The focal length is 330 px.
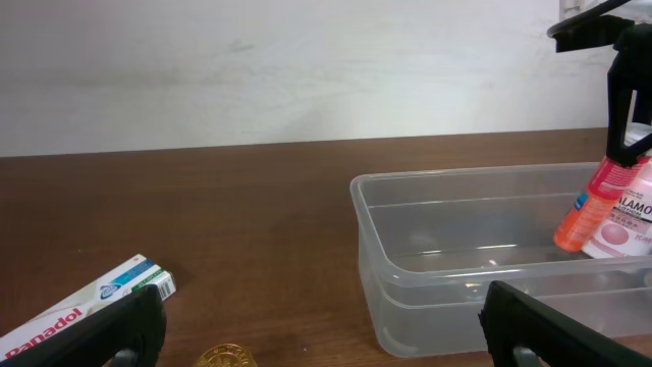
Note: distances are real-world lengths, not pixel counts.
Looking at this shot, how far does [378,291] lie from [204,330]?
157mm

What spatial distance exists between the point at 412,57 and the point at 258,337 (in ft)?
1.668

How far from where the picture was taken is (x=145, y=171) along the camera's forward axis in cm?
52.1

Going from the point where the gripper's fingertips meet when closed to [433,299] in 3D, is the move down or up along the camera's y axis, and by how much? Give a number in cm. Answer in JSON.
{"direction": "down", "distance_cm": 4.2}

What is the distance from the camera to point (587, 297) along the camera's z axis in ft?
0.766

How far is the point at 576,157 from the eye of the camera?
1.887 feet

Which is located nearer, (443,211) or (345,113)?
(443,211)

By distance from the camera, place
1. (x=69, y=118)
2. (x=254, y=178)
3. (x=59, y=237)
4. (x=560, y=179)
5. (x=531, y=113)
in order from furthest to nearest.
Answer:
1. (x=531, y=113)
2. (x=69, y=118)
3. (x=254, y=178)
4. (x=59, y=237)
5. (x=560, y=179)

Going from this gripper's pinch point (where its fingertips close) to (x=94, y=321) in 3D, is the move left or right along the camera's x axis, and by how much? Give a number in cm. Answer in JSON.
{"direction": "left", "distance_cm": 4.9}

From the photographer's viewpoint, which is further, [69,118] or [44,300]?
[69,118]

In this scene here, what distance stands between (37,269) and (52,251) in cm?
2.7

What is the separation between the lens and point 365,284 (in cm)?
29.7

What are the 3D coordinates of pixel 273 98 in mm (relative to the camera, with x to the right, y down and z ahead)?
(-94, -151, 580)

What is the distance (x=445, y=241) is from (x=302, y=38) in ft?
1.280

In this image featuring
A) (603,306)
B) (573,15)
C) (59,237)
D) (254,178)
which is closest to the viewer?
(603,306)

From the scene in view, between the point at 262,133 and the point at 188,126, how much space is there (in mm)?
128

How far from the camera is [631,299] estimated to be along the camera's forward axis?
0.790ft

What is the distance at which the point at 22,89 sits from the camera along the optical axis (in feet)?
1.700

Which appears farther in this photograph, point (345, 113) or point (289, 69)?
point (345, 113)

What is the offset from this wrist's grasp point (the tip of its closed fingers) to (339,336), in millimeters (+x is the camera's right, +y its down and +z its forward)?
(11, 93, 179)

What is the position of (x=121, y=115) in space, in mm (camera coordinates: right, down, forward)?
(-349, -117, 558)

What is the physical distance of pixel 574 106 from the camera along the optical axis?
2.197ft

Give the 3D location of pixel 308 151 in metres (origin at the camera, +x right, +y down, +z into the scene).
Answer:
(-0.034, -0.058, 0.587)

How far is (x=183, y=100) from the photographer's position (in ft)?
1.838

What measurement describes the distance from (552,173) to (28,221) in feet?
1.988

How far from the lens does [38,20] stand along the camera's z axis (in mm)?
480

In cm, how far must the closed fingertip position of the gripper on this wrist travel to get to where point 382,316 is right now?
16.4
